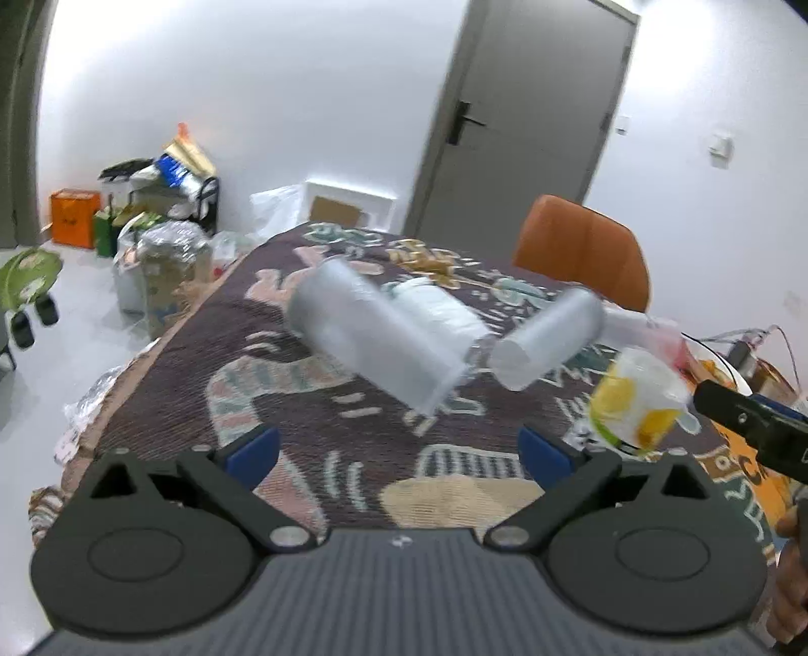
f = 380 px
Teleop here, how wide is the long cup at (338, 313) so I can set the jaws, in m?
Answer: The long cup at (338, 313): about 0.065m.
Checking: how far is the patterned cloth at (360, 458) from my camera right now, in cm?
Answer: About 25.3cm.
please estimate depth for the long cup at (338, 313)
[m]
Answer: It's 0.303m away.
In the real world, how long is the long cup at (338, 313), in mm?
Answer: Around 148mm, longest side.
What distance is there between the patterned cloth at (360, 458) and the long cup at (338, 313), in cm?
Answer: The distance is about 11.8cm.
